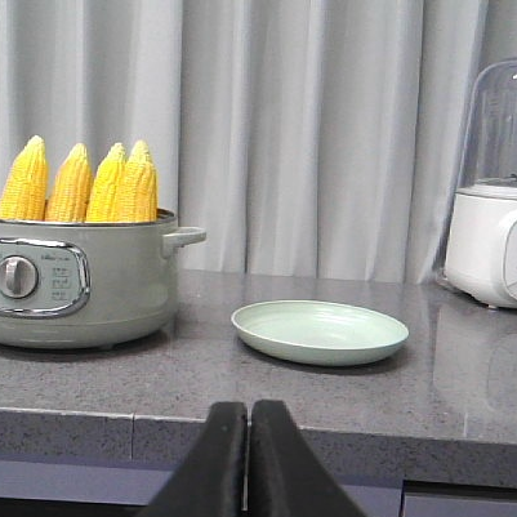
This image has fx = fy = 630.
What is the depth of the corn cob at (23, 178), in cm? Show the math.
Real span ≈ 4.5 cm
Edge pixels: (9, 173), (47, 186)
Span in the image = sqrt((47 - 9)^2 + (186 - 173)^2) = 40 px
Distance = focal length * real span / span in the image = 630 * 4.5 / 40 = 70.9 cm
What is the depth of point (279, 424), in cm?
10.4
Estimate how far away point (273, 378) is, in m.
0.614
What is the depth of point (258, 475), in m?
0.095
